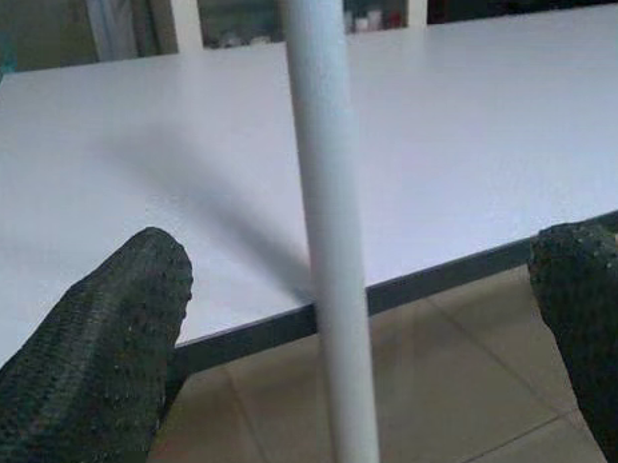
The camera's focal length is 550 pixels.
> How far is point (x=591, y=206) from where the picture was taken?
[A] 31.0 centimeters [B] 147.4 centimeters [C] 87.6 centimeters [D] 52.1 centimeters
[A] 31.0 centimeters
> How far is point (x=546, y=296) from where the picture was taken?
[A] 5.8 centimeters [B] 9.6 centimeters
[B] 9.6 centimeters
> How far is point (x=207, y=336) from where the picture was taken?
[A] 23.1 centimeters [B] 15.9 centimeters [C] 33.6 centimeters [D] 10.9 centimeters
[A] 23.1 centimeters
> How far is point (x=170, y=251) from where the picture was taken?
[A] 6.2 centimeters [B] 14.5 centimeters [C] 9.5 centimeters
[C] 9.5 centimeters
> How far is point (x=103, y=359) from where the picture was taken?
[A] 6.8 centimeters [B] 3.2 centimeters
[A] 6.8 centimeters
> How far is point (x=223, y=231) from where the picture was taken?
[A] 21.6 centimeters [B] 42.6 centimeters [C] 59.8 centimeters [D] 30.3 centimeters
[D] 30.3 centimeters
